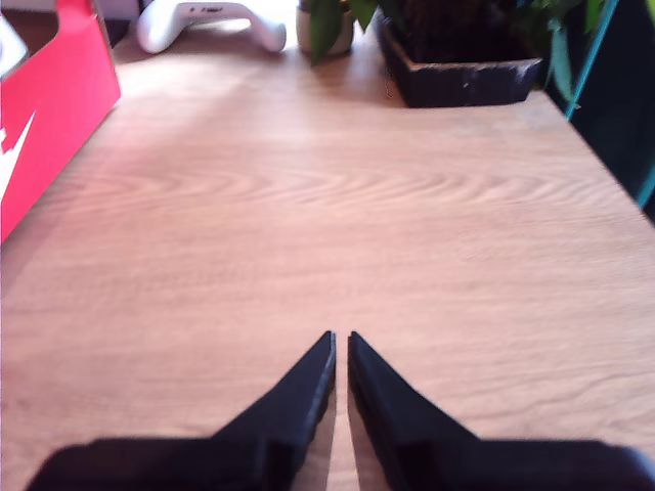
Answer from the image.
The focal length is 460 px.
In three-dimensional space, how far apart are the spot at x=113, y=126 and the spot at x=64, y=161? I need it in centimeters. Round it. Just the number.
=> 7
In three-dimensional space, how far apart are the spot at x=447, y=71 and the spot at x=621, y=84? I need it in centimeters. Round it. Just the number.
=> 32
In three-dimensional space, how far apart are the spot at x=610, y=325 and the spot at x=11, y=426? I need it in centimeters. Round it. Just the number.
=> 31
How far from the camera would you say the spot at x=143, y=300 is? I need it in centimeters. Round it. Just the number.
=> 27
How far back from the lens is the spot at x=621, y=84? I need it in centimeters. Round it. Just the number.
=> 58
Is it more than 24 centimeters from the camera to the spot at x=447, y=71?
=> Yes
